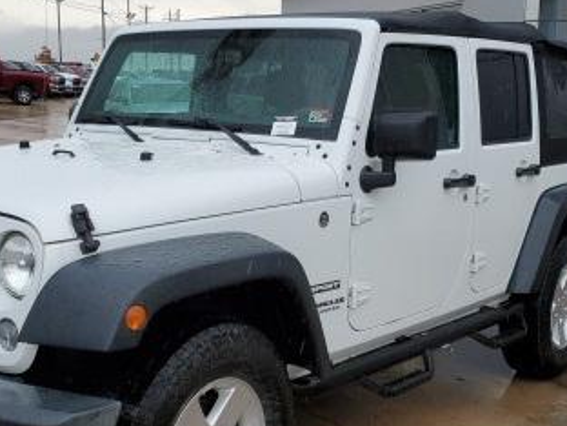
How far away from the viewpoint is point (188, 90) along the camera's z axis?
397 cm

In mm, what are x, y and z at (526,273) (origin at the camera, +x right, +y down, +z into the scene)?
(1187, 298, 4714)

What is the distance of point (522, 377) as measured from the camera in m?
5.25

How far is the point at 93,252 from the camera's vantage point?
2.65 metres

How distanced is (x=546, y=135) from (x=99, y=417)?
3.26 metres

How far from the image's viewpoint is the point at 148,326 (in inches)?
109

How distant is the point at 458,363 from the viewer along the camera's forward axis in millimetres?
5501

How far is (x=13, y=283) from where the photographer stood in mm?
2670

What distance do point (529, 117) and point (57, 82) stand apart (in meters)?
35.6

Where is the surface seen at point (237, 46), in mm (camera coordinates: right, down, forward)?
(-192, -687, 3926)

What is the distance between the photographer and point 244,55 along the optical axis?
3.89m

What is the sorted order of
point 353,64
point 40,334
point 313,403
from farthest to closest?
point 313,403 → point 353,64 → point 40,334

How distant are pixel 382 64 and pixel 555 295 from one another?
6.54 feet

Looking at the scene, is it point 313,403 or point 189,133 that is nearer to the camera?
point 189,133

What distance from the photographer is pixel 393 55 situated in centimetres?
380

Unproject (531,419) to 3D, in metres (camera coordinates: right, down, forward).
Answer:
(1.19, 0.99, 4.63)

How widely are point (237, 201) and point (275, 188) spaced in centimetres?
19

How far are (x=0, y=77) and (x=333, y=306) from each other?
32.7 m

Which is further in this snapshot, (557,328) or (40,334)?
(557,328)

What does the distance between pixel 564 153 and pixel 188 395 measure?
315cm

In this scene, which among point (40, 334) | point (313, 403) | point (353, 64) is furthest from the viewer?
point (313, 403)

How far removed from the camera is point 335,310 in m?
3.48

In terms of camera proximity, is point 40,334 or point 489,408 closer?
point 40,334
